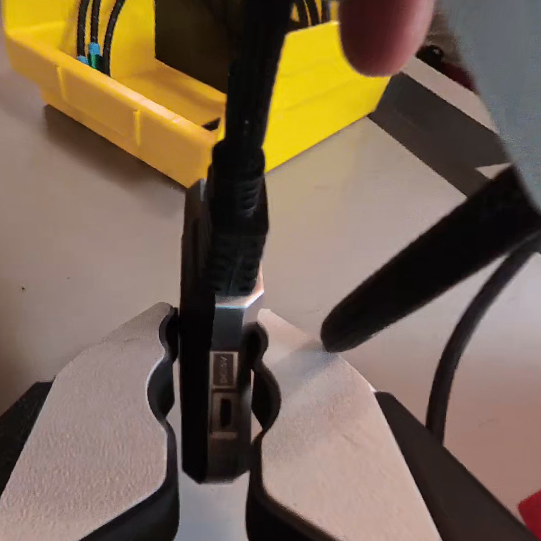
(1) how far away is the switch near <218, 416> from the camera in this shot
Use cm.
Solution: Close to 10.7cm.
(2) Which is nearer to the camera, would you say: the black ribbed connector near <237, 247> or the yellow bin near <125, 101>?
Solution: The black ribbed connector, by the look of it.
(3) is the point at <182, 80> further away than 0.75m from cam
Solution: No.
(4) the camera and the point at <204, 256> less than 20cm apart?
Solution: Yes.
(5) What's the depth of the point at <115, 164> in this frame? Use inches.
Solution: 13.0in, roughly.
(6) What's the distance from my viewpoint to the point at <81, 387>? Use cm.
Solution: Looks like 8.6cm.
